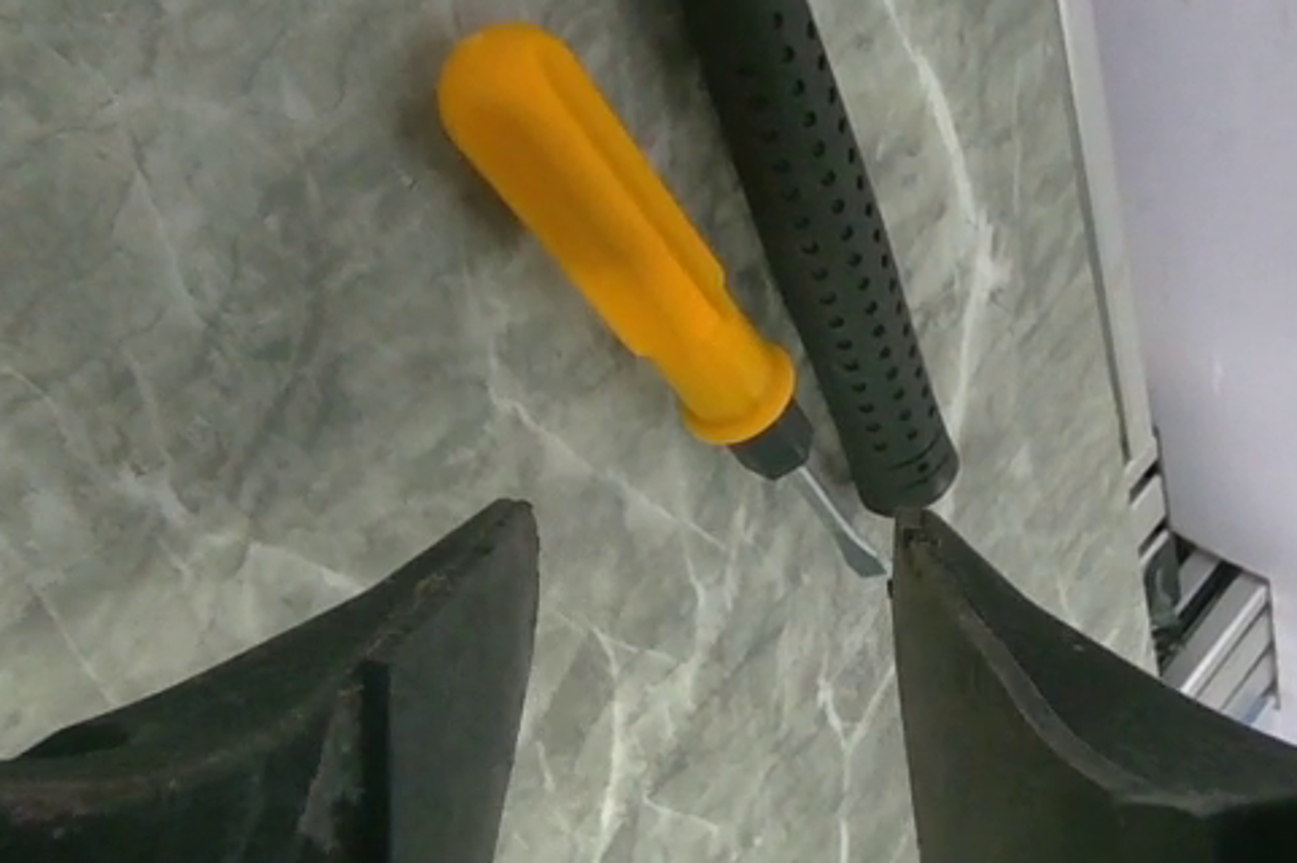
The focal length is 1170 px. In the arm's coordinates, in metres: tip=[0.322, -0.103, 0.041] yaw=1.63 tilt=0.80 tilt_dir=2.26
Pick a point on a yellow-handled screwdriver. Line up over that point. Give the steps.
Yellow-handled screwdriver: at (529, 122)
Going straight down, the gripper lands at: (555, 421)
Error right in the image: about -0.008 m
Error up in the image: about 0.049 m
Image right, in the arm's axes = (cos(yaw), sin(yaw)) = (cos(1.63), sin(1.63)) = (-0.059, 0.998)
Image up, in the arm's axes = (-sin(yaw), cos(yaw)) = (-0.998, -0.059)
Move = error right * image right + error up * image up = -0.008 * (-0.059, 0.998) + 0.049 * (-0.998, -0.059) = (-0.048, -0.011) m
New position = tip + move = (0.322, -0.103) + (-0.048, -0.011) = (0.274, -0.114) m
Distance to move = sqrt((-0.048)^2 + (-0.011)^2) = 0.049 m
Already lined up (within 0.02 m)? 0.049 >= 0.02, so no
